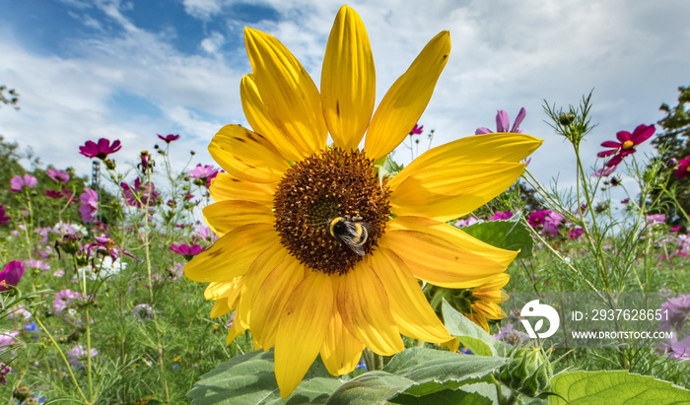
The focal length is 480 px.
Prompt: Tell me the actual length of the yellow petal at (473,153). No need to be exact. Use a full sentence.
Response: The maximum extent of the yellow petal at (473,153) is roughly 6 centimetres.

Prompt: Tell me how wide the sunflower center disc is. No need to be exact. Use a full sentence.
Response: For the sunflower center disc, the width is 5 centimetres.

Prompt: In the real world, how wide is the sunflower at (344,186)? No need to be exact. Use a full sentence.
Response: The width across the sunflower at (344,186) works out to 16 centimetres.

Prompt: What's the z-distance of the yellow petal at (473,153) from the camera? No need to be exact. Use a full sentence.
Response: The range from the camera to the yellow petal at (473,153) is 18 centimetres.

